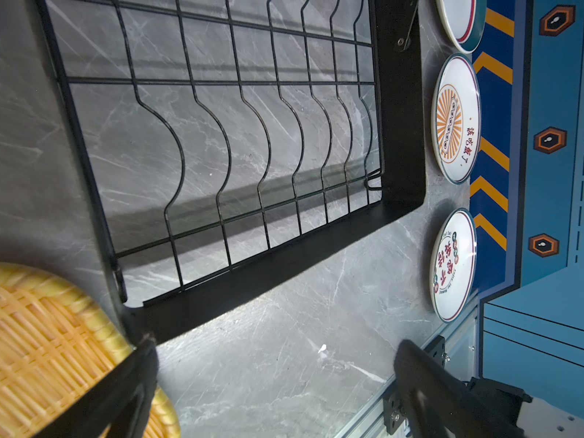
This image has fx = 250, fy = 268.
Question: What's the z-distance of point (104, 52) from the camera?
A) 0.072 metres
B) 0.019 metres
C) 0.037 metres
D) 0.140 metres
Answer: D)

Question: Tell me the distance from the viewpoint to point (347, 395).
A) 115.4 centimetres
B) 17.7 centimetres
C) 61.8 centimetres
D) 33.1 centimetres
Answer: D)

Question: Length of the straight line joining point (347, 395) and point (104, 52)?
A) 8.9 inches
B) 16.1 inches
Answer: B)

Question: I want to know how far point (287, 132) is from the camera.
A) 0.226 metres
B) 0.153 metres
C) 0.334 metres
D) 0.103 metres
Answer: A)

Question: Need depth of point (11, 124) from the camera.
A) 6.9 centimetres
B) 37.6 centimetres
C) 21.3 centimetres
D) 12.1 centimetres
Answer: D)

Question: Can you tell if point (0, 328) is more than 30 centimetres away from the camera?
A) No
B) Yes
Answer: A)

